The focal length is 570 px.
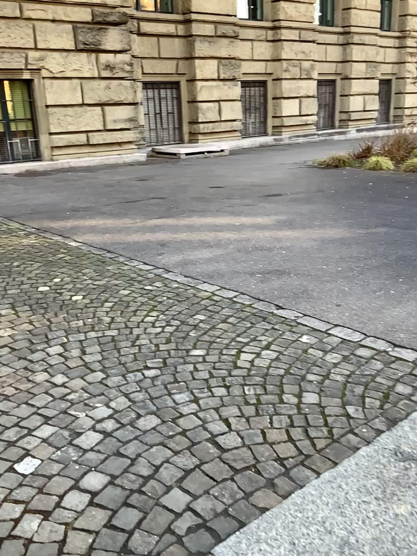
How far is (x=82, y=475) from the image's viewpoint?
206cm

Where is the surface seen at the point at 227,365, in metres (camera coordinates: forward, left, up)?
(2.88, -0.10, -0.44)

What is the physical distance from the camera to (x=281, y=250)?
16.3 feet

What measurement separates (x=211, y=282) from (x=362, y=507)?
2451mm

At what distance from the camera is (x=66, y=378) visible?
2792 millimetres

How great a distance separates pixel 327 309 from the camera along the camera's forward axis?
355 cm

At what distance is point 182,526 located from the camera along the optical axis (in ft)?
5.92

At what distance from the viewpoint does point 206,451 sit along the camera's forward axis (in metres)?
2.19

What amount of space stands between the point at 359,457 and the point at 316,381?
0.60 meters

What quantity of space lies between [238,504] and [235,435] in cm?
42

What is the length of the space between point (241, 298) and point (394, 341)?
1.10m

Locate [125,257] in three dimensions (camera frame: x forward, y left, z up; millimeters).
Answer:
(4787, 692, 165)

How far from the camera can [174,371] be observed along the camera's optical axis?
2.85m

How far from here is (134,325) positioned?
134 inches

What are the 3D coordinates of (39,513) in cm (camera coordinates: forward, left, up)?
(187, 56, -78)

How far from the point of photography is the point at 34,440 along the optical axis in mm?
2281

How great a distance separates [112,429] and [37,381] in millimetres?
619
